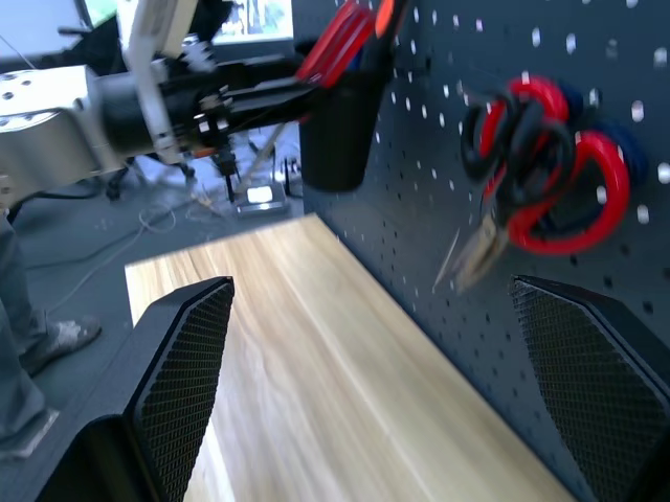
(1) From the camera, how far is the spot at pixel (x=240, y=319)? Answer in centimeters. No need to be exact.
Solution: From the viewpoint of this photo, the spot at pixel (x=240, y=319) is 51cm away.
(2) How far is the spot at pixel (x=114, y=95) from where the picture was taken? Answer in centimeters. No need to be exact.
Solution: The z-distance from the camera to the spot at pixel (x=114, y=95) is 25cm.
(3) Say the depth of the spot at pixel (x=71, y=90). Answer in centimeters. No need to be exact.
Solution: The depth of the spot at pixel (x=71, y=90) is 23cm.
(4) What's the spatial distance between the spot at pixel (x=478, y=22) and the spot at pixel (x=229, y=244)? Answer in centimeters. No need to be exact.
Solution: The distance of the spot at pixel (x=478, y=22) from the spot at pixel (x=229, y=244) is about 47cm.
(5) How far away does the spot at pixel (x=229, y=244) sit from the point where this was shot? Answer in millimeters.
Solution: Measured from the camera, the spot at pixel (x=229, y=244) is 642mm away.
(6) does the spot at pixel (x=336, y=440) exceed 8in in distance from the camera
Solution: Yep.
